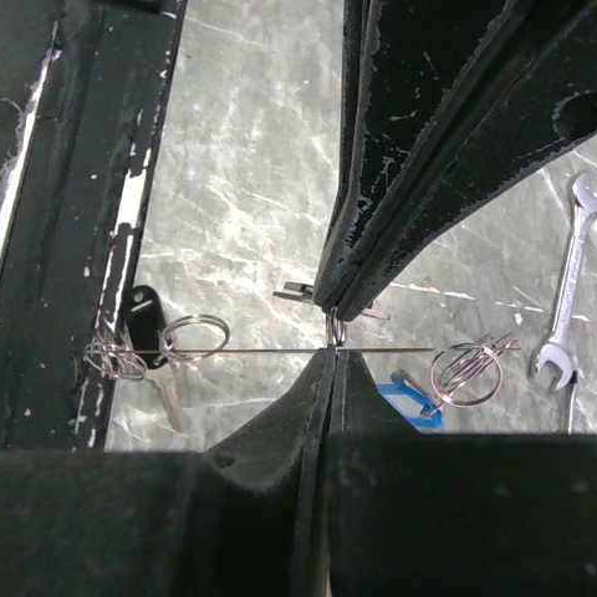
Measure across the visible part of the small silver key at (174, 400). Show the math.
Real span ≈ 3.7 cm
Opposite edges: (156, 368), (189, 425)
Span in pixels = √((189 - 156)² + (425 - 368)²) = 66 px
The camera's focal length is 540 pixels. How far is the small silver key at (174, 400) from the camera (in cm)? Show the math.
Depth = focal length × real span / span in pixels = 540 × 3.7 / 66 = 30.3 cm
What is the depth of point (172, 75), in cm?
32.6
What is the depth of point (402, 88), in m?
0.081
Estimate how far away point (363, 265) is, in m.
0.116
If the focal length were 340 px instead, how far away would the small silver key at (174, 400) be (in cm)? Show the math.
Depth = focal length × real span / span in pixels = 340 × 3.7 / 66 = 19.1 cm
